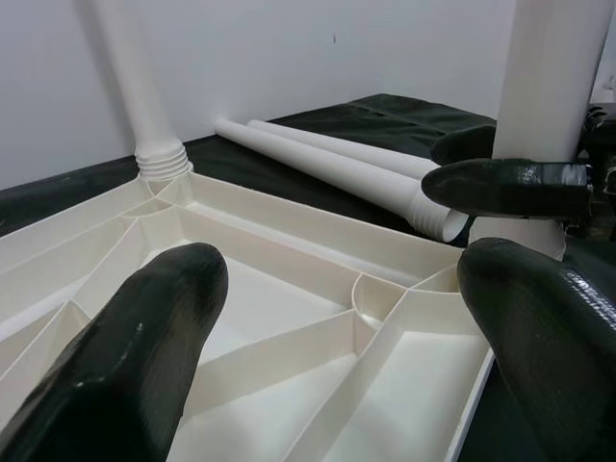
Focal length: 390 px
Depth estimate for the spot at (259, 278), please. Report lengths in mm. 294 mm
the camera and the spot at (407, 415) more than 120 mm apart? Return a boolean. true
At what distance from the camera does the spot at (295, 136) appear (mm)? 512 mm
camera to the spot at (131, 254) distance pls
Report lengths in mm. 310 mm
